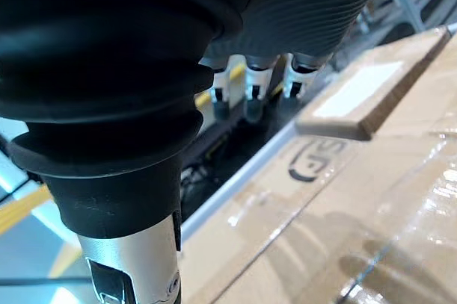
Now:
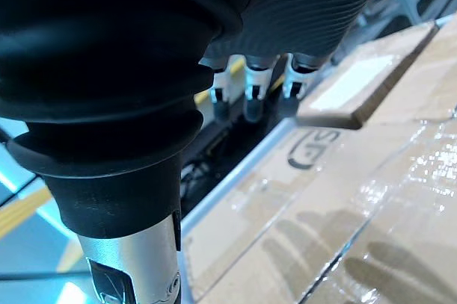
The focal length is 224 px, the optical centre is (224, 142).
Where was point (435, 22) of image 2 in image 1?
[447, 27]
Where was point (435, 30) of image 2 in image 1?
[448, 37]
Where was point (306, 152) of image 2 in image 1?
[308, 163]
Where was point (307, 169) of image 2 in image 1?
[310, 183]
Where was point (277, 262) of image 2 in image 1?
[275, 292]
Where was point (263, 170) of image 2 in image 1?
[262, 181]
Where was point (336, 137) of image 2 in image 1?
[341, 148]
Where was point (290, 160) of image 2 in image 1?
[291, 171]
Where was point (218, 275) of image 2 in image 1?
[210, 300]
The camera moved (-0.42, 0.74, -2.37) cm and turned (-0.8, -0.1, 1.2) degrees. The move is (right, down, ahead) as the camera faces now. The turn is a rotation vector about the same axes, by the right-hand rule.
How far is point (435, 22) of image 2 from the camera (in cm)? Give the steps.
In image 1: (447, 27)
Lens distortion: too large to triangulate
Depth by eye: about 35.4 cm
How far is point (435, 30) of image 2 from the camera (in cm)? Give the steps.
In image 1: (448, 37)
Lens distortion: too large to triangulate
Depth by eye: about 33.6 cm
